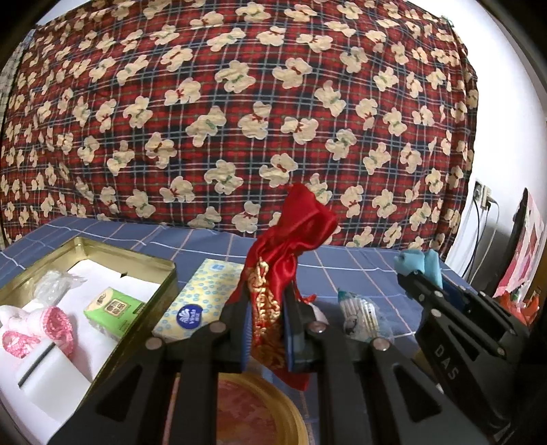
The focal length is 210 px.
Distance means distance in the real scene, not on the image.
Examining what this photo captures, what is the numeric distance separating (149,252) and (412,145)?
0.62 meters

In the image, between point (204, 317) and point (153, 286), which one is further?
point (153, 286)

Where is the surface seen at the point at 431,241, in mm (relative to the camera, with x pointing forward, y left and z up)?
(513, -520, -22)

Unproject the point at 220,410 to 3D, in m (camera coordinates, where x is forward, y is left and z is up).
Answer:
(0.084, 0.026, -0.098)

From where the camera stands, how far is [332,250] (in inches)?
17.99

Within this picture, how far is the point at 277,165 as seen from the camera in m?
0.40

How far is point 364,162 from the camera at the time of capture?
41.7 cm

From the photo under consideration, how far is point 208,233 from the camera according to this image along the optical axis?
16.70 inches

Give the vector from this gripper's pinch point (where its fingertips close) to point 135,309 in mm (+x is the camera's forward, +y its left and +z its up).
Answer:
(29, 125, -36)

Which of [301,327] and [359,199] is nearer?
[301,327]

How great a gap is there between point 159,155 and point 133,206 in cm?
13.6

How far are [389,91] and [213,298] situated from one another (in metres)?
0.54

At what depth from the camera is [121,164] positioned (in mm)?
352

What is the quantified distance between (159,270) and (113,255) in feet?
0.27

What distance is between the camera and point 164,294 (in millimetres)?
185

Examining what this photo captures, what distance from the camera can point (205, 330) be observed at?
71 millimetres

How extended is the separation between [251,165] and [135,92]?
30.5 cm

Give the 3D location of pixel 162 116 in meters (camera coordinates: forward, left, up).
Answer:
(0.321, 0.202, 0.228)

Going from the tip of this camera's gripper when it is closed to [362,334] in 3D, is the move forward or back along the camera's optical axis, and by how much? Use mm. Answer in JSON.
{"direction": "forward", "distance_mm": 49}

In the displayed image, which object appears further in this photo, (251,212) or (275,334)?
(251,212)

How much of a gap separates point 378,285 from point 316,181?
0.809ft

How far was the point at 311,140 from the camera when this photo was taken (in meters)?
0.38

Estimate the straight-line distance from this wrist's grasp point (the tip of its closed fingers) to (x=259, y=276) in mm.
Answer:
35

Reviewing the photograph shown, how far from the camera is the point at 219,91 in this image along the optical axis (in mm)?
317

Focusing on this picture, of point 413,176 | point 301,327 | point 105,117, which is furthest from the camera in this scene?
point 413,176

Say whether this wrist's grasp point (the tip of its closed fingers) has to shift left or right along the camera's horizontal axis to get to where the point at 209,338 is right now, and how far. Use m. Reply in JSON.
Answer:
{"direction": "left", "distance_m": 0.021}

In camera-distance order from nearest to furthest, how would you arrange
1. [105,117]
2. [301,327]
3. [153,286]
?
[301,327], [153,286], [105,117]
